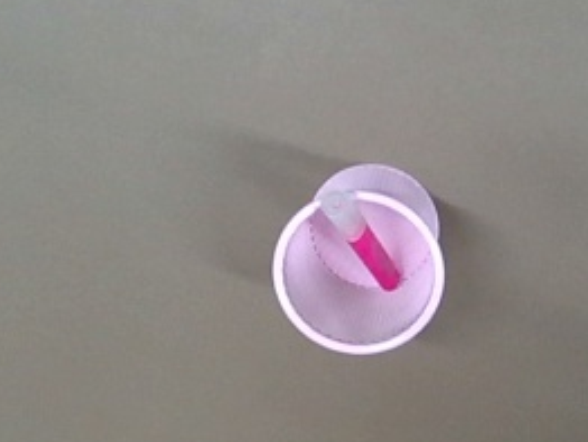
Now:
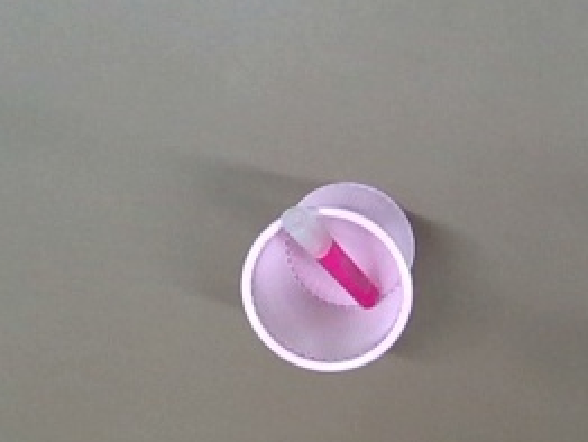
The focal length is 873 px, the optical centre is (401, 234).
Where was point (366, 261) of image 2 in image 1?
[392, 244]
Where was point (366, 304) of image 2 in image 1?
[388, 286]
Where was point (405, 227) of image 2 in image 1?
[432, 213]
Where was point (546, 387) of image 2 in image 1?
[558, 377]
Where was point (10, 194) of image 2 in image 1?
[32, 155]
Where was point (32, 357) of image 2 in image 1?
[46, 320]
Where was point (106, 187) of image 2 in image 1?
[132, 154]
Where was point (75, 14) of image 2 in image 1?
out of view
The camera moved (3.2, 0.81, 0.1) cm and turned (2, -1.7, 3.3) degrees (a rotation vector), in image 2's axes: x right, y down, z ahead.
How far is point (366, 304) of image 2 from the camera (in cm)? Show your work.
Same point in image 1: (388, 286)
Lens distortion: small
Without the rotation = (388, 286) rotated by (-2, 1.7, -3.3) degrees = (418, 317)
Shift in x = 418 - 366 = 52 px
Pixels from centre = 418 - 401 = 17 px
Depth = (focal length * move right - pixels from centre * move ahead) / shift = (873 * 3.2 - 17 * 0.1) / 52 = (2793.6 - 1.7) / 52 = 2791.9 / 52 = 53.7 cm
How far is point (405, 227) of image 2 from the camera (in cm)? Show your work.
Same point in image 1: (432, 213)
Lens distortion: small
Without the rotation = (432, 213) rotated by (-2, 1.7, -3.3) degrees = (458, 241)
Shift in x = 458 - 405 = 53 px
Pixels from centre = 458 - 401 = 57 px
Depth = (focal length * move right - pixels from centre * move ahead) / shift = (873 * 3.2 - 57 * 0.1) / 53 = (2793.6 - 5.7) / 53 = 2787.9 / 53 = 52.6 cm
